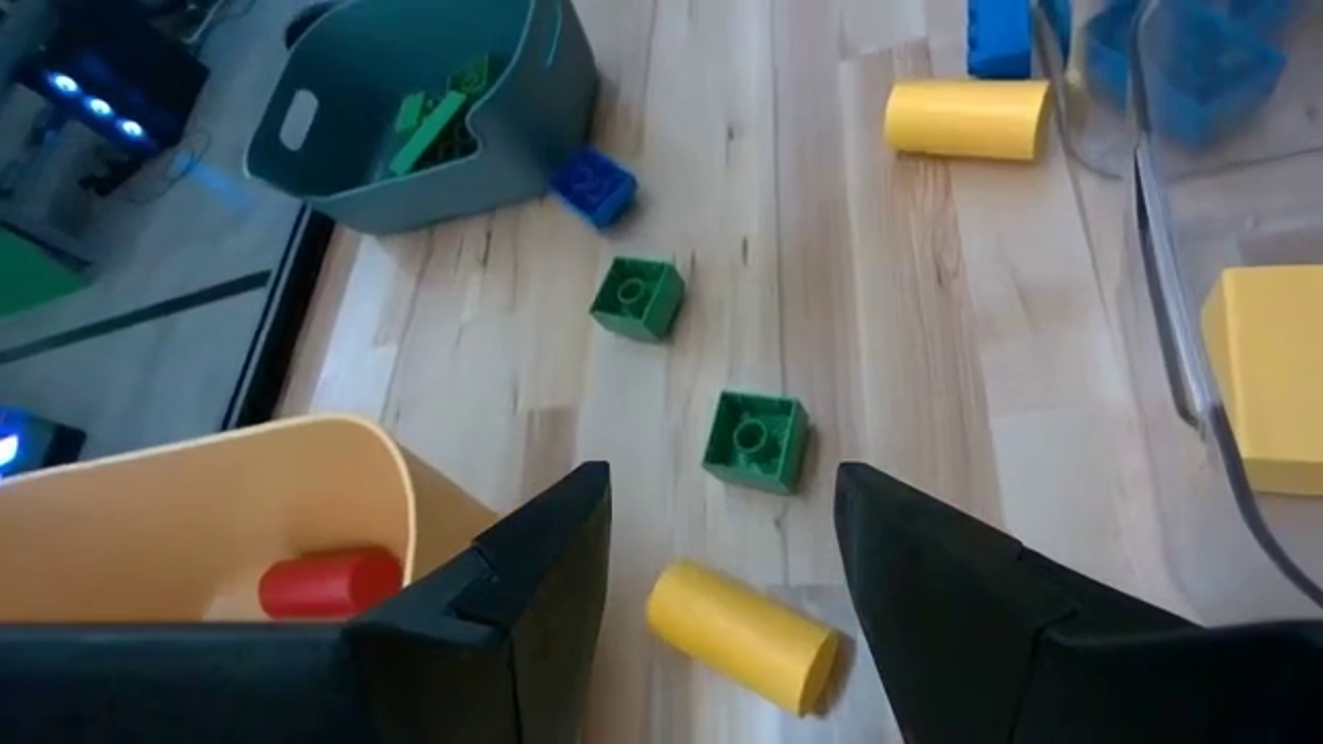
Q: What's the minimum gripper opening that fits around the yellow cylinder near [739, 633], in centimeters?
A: Around 3.0 cm across.
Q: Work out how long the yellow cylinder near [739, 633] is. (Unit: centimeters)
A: close to 7.3 cm
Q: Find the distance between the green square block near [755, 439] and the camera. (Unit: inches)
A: 10.4 in, roughly.
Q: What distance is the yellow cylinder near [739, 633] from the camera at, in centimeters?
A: Approximately 22.0 cm.
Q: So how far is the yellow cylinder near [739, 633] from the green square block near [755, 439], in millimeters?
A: I'd say 75 mm.
